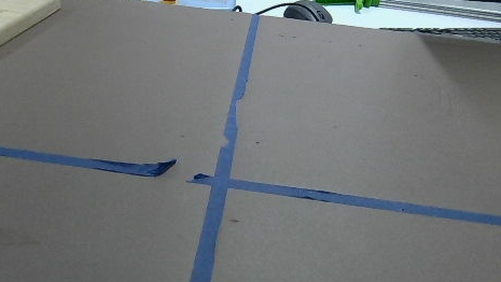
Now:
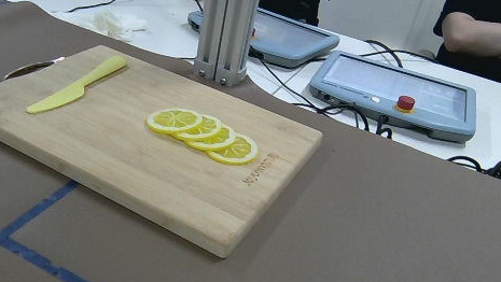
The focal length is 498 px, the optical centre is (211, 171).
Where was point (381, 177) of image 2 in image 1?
[120, 20]
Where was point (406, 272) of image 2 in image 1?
[132, 67]
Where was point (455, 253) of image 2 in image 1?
[180, 52]
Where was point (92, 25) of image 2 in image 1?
out of view
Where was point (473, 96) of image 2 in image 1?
out of view
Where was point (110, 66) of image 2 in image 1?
out of view
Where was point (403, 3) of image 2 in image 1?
out of view
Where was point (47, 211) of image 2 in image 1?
out of view
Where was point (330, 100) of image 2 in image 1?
hidden
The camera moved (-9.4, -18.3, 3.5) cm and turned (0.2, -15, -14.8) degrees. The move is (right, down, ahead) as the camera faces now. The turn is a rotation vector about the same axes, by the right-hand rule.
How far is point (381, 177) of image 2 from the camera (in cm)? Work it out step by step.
Match in image 1: (120, 20)
Lens distortion: small
Corrected for the turn = (120, 20) rotated by (-0.2, 15, 14.8) degrees = (291, 21)
Shift in y = 21 - 177 = -156 px
Pixels from centre = 21 - 171 = -150 px
Depth = (focal length · move down - pixels from centre · move ahead) / shift = (498 · (-18.3) - (-150) · 3.5) / (-156) = (-9113.4 - (-525)) / (-156) = -8588.4 / (-156) = 55.1 cm
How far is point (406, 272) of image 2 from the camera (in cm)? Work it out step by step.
Match in image 1: (132, 67)
Lens distortion: small
Corrected for the turn = (132, 67) rotated by (-0.2, 15, 14.8) degrees = (291, 69)
Shift in y = 69 - 272 = -203 px
Pixels from centre = 69 - 171 = -102 px
Depth = (focal length · move down - pixels from centre · move ahead) / shift = (498 · (-18.3) - (-102) · 3.5) / (-203) = (-9113.4 - (-357)) / (-203) = -8756.4 / (-203) = 43.1 cm
